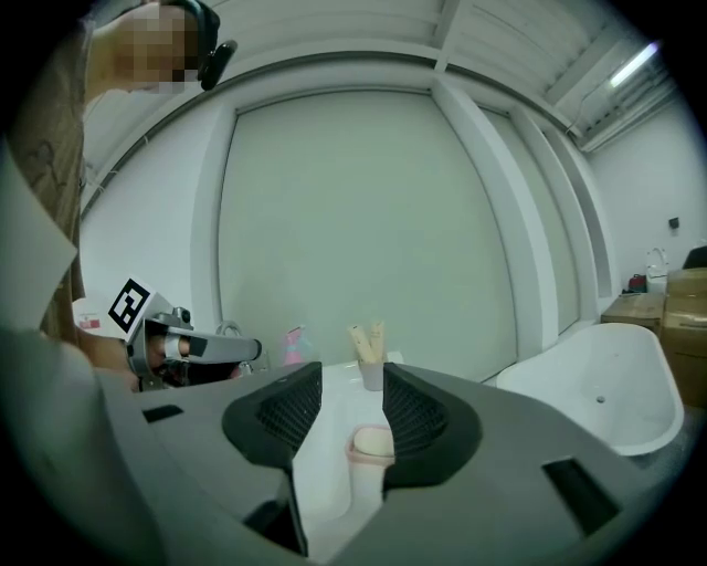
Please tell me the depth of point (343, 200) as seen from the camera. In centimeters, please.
78.2 cm.
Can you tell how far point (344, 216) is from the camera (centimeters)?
77.2 cm.
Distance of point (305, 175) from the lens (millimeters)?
793 mm.
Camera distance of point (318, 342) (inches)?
27.1 in.
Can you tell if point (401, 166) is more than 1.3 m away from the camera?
No.
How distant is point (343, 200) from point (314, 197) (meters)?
0.147 m.
